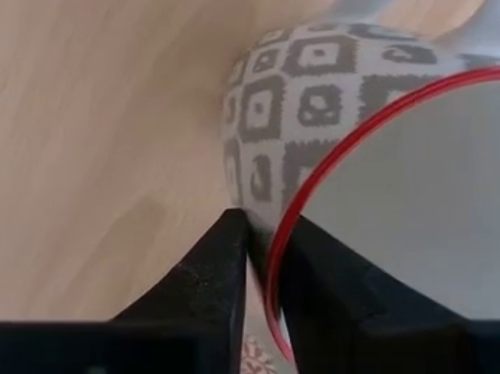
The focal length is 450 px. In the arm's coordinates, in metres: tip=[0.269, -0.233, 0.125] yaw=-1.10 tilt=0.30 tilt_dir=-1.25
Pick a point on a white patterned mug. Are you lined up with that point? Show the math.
White patterned mug: at (486, 144)
Where the gripper would land: (186, 108)
Offset right in the picture ≈ 0.048 m
Offset up in the picture ≈ 0.020 m (measured in the arm's xy plane; from this camera angle, the point appears below the landing spot)
Picture right, in the arm's axes = (cos(yaw), sin(yaw)) = (cos(-1.10), sin(-1.10)) = (0.454, -0.891)
Picture up, in the arm's axes = (-sin(yaw), cos(yaw)) = (0.891, 0.454)
Move = offset right × picture right + offset up × picture up = 0.048 × (0.454, -0.891) + 0.020 × (0.891, 0.454) = (0.040, -0.034) m
Goal = tip + move = (0.269, -0.233) + (0.040, -0.034) = (0.309, -0.267) m
Distance to move = √(0.040² + (-0.034)²) = 0.052 m
Lined up (within 0.02 m)? 0.052 ≥ 0.02, so no
